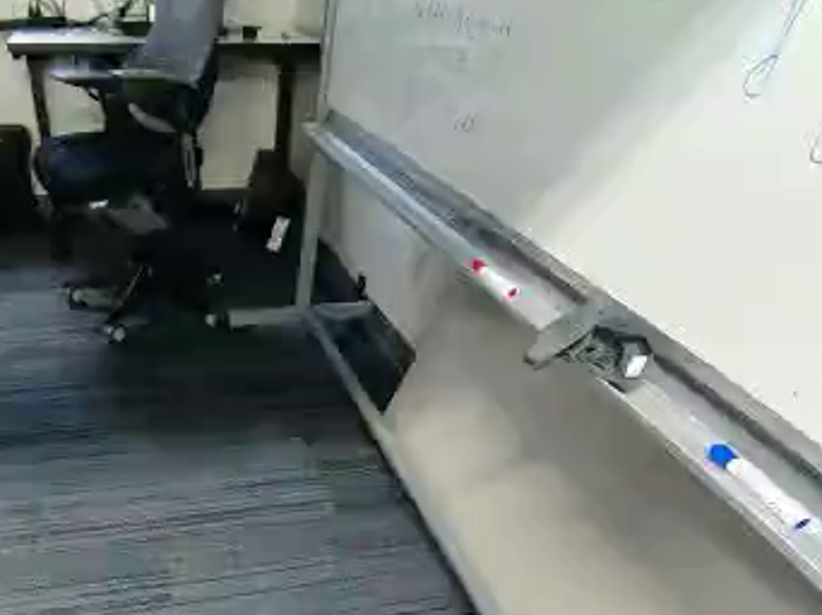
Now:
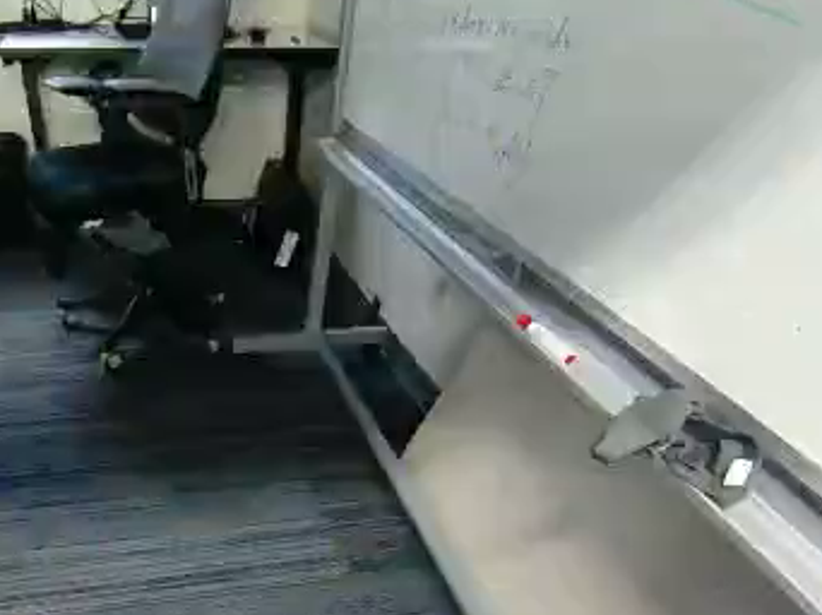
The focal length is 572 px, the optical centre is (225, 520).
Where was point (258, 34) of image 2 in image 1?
[250, 31]
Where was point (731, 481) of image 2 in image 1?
[631, 373]
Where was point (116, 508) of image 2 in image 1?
[123, 460]
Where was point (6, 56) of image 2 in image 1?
[14, 51]
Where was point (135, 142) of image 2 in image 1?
[136, 130]
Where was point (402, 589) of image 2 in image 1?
[384, 526]
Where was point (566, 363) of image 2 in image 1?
[509, 296]
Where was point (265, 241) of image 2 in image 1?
[257, 226]
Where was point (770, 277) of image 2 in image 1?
[656, 208]
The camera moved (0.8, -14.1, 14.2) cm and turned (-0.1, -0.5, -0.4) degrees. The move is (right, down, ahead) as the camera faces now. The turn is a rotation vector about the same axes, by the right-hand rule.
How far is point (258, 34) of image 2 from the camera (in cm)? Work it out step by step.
Same point in image 1: (250, 31)
Lens distortion: small
Corrected for the turn = (250, 31) rotated by (0.1, 0.5, 0.4) degrees = (258, 29)
Shift in y = 29 - 34 = -5 px, too small to triangulate
Depth by eye ~ 225.2 cm
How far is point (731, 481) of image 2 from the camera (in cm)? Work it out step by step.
Same point in image 1: (631, 373)
Lens distortion: small
Corrected for the turn = (631, 373) rotated by (0.1, 0.5, 0.4) degrees = (640, 374)
Shift in y = 374 - 481 = -107 px
Pixels from centre = 374 - 520 = -146 px
Depth = (focal length * move down - pixels from centre * move ahead) / shift = (572 * (-14.1) - (-146) * 14.2) / (-107) = (-8065.2 - (-2073.2)) / (-107) = -5992 / (-107) = 56.0 cm
